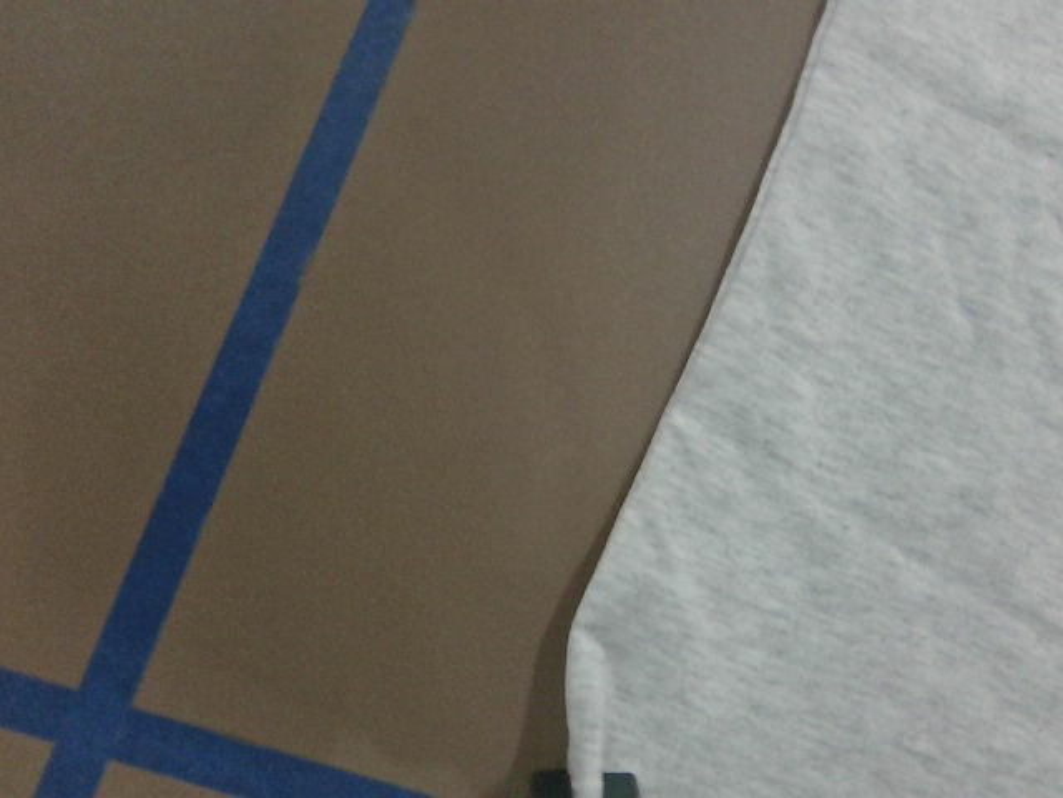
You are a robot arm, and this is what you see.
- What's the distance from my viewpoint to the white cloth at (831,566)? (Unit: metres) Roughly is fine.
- The depth of the white cloth at (831,566) is 0.17 metres.
